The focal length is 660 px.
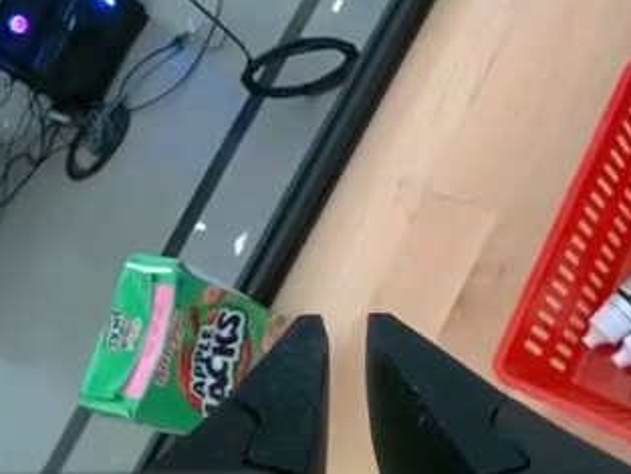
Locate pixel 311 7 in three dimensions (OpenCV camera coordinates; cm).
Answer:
(-1.3, -67.2, 189.5)

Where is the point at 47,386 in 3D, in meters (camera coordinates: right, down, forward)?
(-0.809, 0.450, 1.929)

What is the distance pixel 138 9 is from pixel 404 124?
2272mm

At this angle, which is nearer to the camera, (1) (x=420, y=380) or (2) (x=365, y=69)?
(1) (x=420, y=380)

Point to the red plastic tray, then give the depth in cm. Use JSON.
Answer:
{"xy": [575, 289], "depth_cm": 28.9}

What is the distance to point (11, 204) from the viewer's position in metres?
2.49

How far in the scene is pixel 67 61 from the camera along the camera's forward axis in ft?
7.49

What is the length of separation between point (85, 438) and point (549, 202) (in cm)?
168.7

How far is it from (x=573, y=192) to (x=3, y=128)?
2853 mm

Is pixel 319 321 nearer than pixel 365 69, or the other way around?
pixel 319 321

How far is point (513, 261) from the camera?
13.37 inches

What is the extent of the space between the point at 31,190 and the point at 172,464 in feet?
8.59

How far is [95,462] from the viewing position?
5.532 feet

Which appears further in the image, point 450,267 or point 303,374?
point 450,267

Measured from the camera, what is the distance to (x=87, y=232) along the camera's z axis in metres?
2.12

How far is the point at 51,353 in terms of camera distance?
1.98 m

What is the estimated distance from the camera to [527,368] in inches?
10.88

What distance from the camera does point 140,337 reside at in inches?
11.63
